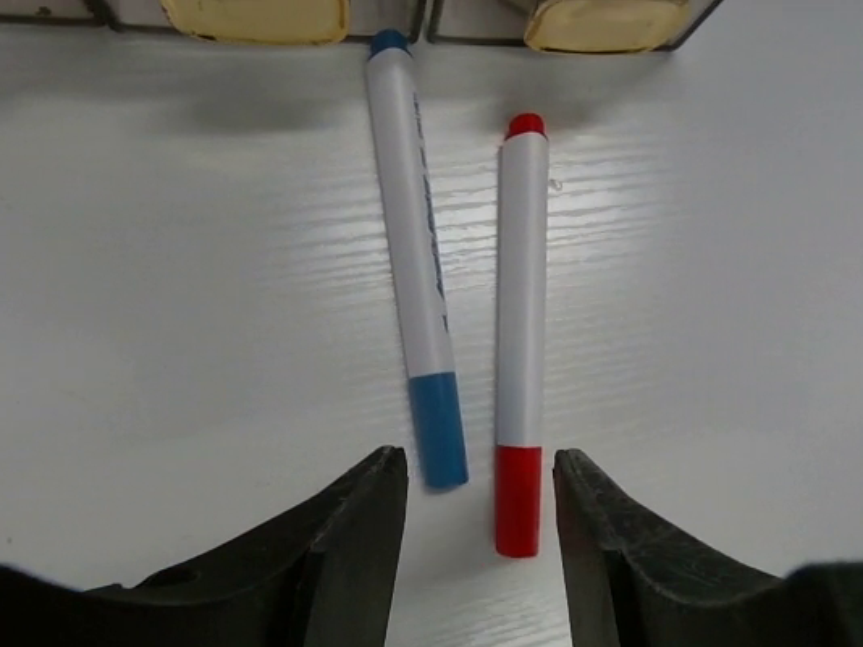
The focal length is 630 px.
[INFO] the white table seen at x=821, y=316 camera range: 20 cm
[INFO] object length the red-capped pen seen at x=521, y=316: 13 cm
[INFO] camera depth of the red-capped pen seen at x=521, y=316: 18 cm
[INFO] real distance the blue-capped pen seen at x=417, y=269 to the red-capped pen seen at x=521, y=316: 3 cm
